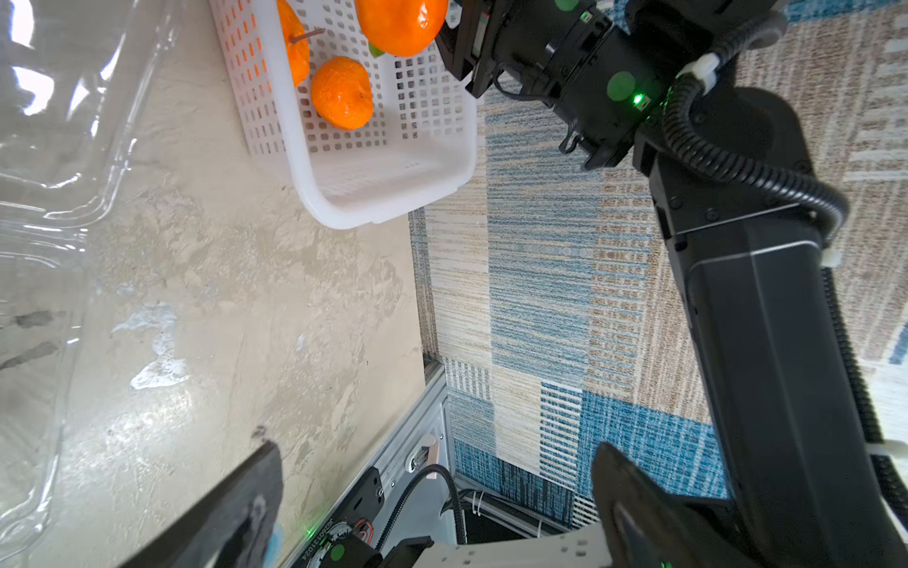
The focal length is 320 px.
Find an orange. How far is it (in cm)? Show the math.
Location: (402, 24)
Edges: (361, 28), (440, 28)
Size in pixels = 440 − 361 = 79 px
True size ≈ 5.6 cm
Distance from the camera = focal length × true size ÷ size in pixels = 320 × 5.6 ÷ 79 = 22.7 cm
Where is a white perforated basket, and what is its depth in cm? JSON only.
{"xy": [423, 135], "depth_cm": 39.4}
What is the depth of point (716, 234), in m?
0.165
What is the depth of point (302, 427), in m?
0.338
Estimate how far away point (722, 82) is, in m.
0.172
